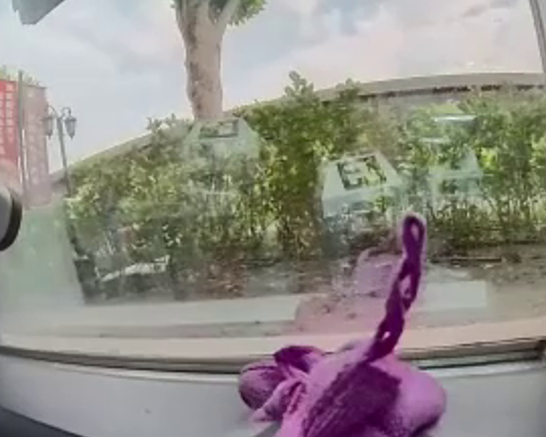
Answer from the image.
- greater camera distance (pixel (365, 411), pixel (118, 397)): pixel (118, 397)
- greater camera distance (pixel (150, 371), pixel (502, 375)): pixel (150, 371)
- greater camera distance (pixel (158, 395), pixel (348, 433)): pixel (158, 395)
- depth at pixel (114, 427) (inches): 5.4
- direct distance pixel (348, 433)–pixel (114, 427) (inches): 5.3
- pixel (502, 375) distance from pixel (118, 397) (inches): 9.0
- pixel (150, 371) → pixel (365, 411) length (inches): 7.0
